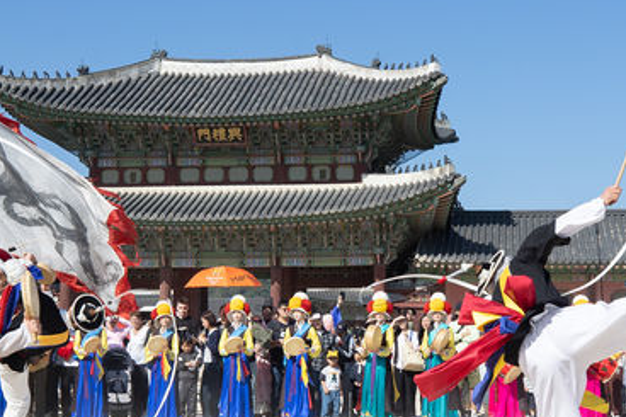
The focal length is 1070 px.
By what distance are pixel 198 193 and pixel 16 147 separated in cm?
1605

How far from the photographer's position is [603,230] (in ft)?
87.9

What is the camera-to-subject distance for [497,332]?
701cm

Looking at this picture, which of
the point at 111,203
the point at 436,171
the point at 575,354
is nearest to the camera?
the point at 575,354

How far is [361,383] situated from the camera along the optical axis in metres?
16.2

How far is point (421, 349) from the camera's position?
15.0 metres

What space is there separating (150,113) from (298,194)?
3.88 m

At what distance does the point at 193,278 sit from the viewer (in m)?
22.8

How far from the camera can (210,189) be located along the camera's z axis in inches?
969

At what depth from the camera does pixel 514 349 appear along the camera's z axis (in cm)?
706

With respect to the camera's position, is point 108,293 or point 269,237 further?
point 269,237

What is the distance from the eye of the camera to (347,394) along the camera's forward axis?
52.9ft

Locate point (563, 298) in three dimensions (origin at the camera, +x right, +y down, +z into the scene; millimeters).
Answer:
(1629, 584, 7108)

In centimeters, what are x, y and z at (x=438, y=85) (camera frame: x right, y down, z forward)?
(276, -272, 2382)

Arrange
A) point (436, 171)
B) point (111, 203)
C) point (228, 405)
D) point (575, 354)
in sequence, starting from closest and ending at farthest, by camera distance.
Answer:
point (575, 354) → point (111, 203) → point (228, 405) → point (436, 171)

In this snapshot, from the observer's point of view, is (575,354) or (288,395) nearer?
(575,354)

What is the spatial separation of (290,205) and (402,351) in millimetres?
9383

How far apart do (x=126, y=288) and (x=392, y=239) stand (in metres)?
14.9

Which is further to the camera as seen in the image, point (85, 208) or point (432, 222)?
point (432, 222)

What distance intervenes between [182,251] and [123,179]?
2497 mm

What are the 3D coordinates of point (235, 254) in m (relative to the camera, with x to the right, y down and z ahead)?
(-1.76, 1.04, 24.19)

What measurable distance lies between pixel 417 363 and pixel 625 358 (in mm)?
3768

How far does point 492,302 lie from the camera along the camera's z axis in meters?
7.07
